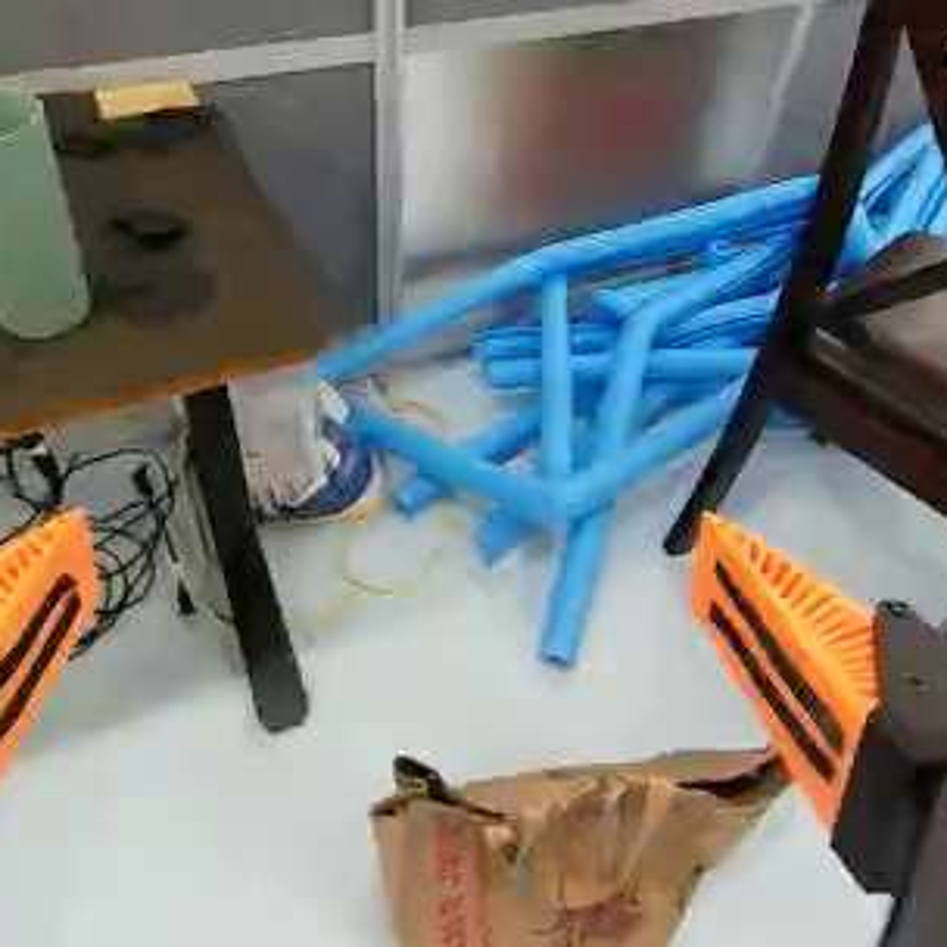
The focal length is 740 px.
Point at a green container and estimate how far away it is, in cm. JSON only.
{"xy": [26, 225], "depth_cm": 53.6}
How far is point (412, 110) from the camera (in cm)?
119.0
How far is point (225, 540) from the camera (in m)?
0.99
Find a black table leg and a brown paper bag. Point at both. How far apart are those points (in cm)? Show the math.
Black table leg: pixel (281, 699), depth ≈ 99.5 cm
Brown paper bag: pixel (543, 870), depth ≈ 69.6 cm
Offset in the image plane ≈ 29.4 cm
Depth offset = 99.5 - 69.6 = 29.9 cm
Straight-line distance = sqrt(offset in the image plane^2 + depth offset^2) = sqrt(29.4^2 + 29.9^2) = 41.9 cm
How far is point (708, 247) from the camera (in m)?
1.59
